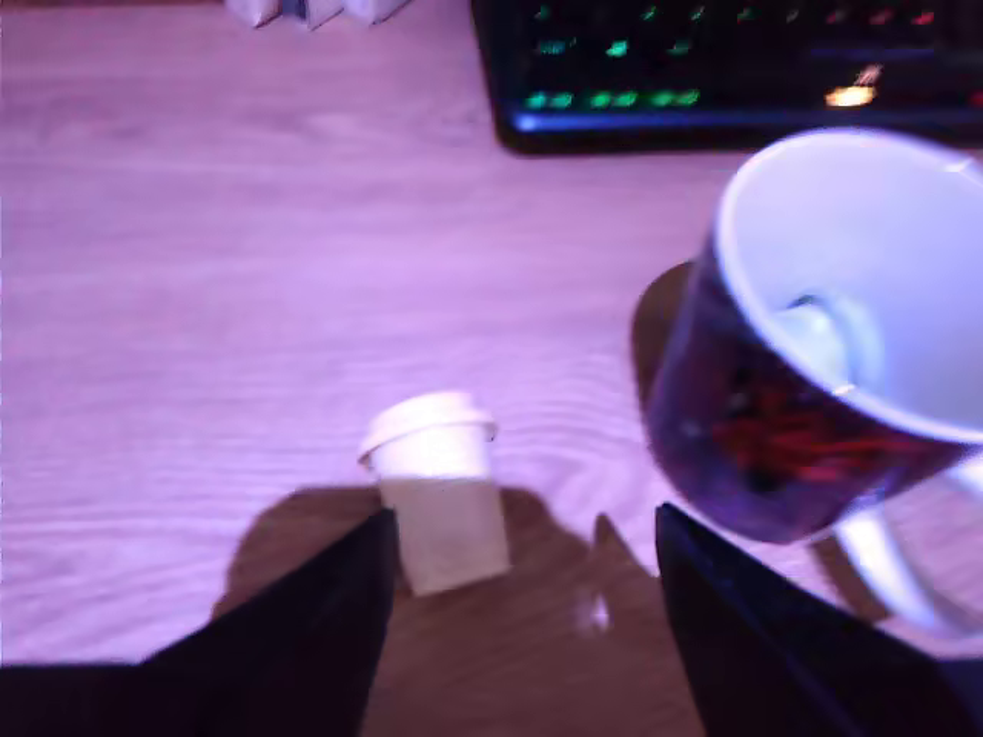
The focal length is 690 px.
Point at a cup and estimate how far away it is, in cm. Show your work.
Position in the image: (424, 449)
Edges: (415, 398), (467, 582)
Size in the image = √((467 − 415)² + (582 − 398)²) = 191 px
Actual size ≈ 4.6 cm
Distance = focal length × actual size / size in the image = 690 × 4.6 / 191 = 16.6 cm
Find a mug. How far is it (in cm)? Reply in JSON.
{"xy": [817, 387], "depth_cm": 12.9}
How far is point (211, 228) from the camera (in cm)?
23.2
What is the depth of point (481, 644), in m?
0.171
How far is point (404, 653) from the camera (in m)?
0.169
